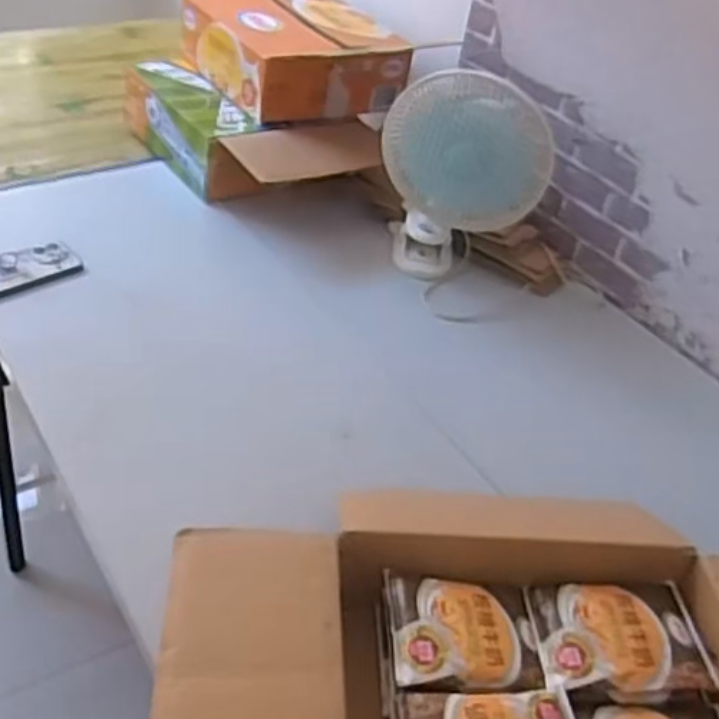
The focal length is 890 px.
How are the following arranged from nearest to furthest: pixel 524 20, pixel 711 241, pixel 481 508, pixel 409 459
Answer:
pixel 481 508 → pixel 409 459 → pixel 711 241 → pixel 524 20

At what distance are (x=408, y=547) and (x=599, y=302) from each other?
0.652m

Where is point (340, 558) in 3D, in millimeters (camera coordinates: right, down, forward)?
(-17, 167, 769)

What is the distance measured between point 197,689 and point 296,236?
0.780 m

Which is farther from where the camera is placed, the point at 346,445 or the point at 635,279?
the point at 635,279

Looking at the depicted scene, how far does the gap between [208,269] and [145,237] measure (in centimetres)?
11.3

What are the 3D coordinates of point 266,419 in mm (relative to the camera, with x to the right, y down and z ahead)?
(-107, 68, 1019)

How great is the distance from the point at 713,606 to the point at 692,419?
0.436 metres

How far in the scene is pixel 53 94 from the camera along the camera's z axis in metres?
1.513

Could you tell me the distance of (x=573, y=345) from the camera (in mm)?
1195

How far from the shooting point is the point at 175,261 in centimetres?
120.3

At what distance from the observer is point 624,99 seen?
3.890 ft

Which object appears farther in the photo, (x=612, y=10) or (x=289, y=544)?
(x=612, y=10)

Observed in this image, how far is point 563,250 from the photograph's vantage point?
132.7cm

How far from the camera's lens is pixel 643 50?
1140 millimetres

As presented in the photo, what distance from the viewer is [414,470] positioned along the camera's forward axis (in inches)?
38.25

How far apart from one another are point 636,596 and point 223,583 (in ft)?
1.142

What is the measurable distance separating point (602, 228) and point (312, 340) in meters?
0.452

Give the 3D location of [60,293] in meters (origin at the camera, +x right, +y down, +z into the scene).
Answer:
(-0.383, -0.084, 1.114)

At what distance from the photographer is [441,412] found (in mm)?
1187

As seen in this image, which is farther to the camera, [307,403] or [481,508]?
[307,403]

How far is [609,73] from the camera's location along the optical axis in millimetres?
1189

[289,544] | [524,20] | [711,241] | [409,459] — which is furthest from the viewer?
[524,20]
